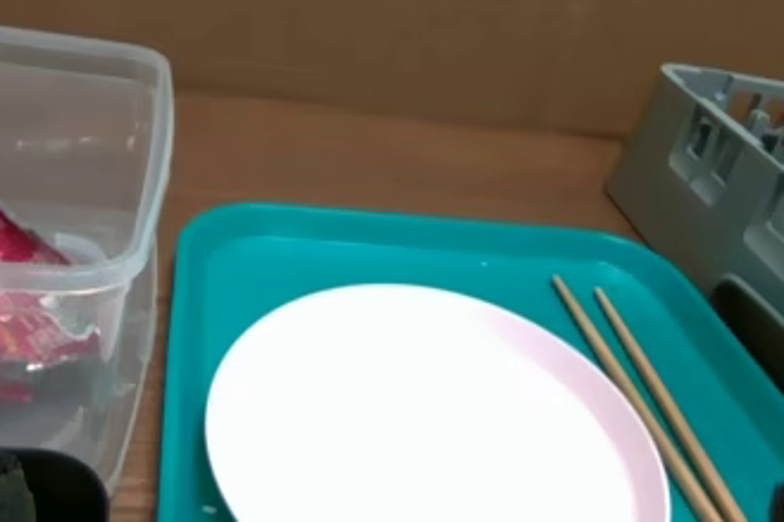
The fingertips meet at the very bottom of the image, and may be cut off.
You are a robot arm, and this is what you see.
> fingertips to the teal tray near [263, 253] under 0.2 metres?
no
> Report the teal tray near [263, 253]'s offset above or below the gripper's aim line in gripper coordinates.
down by 0.129 metres
